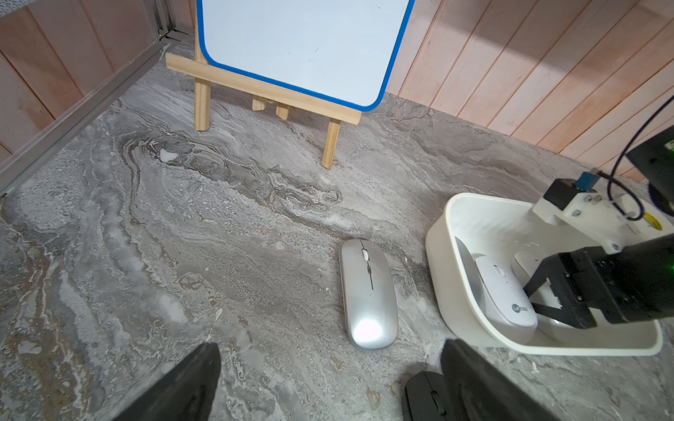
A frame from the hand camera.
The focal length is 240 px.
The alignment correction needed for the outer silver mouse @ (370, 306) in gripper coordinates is 4 centimetres to the right and 9 centimetres down.
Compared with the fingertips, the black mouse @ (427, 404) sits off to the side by 8 centimetres to the right.
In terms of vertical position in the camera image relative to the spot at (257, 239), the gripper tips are further down.
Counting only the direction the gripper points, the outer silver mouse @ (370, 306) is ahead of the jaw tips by 11 centimetres.
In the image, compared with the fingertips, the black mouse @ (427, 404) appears lower.
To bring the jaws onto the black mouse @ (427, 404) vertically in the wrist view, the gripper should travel 14 centimetres down.
